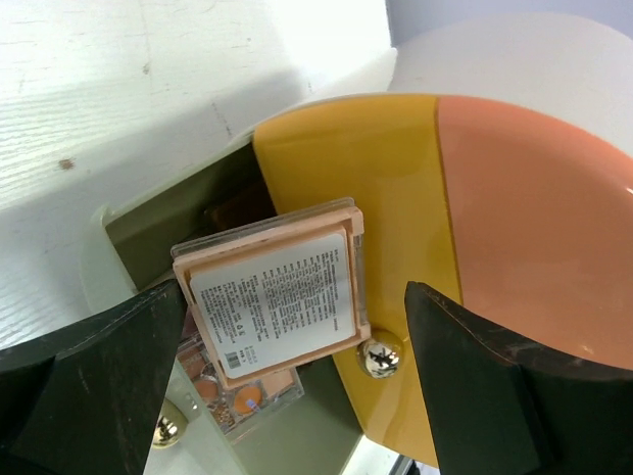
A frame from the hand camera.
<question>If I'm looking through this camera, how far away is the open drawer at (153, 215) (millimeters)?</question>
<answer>I'd say 150mm.</answer>
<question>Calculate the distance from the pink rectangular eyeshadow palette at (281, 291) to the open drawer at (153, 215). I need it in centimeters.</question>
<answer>Around 5.6cm, point to point.</answer>
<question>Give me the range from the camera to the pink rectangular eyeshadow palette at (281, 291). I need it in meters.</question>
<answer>Somewhere near 0.155m.</answer>
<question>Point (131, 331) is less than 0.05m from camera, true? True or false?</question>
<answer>false</answer>
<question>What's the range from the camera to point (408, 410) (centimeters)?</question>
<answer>The camera is 22.2cm from point (408, 410).</answer>
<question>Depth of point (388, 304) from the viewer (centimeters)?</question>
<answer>It's about 18.0cm away.</answer>
